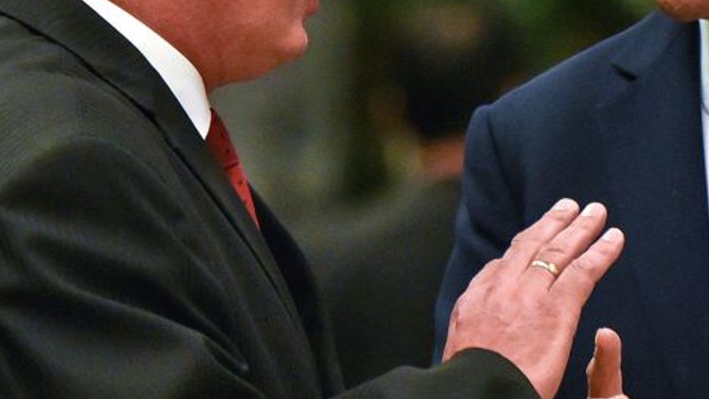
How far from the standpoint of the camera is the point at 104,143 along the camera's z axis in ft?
16.9

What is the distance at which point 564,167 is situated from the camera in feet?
20.5

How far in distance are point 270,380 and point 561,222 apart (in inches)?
18.2

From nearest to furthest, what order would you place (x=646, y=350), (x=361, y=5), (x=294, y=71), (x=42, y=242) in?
1. (x=42, y=242)
2. (x=646, y=350)
3. (x=294, y=71)
4. (x=361, y=5)

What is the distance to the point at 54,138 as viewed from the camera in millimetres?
5111

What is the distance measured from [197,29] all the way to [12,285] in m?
0.90

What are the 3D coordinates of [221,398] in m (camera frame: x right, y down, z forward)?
(-0.15, 0.22, 5.04)

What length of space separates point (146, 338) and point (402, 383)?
0.43 m

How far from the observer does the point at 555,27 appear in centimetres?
1772

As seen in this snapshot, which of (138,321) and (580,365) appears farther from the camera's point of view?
(580,365)

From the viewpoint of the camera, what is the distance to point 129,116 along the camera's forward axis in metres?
5.42

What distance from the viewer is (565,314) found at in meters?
5.44

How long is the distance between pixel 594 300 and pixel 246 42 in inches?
24.4

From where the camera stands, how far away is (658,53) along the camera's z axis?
6.34 m

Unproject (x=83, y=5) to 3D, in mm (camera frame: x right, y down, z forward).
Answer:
(-335, -239, 5619)

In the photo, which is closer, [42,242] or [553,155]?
[42,242]

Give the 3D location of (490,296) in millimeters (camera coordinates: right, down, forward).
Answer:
(165, 117, 5513)

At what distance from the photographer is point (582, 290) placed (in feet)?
17.9

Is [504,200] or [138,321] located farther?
[504,200]

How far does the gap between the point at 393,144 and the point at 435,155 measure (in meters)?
7.11

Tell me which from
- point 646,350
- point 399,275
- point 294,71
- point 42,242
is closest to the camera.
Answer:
point 42,242

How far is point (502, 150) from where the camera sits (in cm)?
637

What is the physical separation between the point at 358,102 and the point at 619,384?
12931 mm
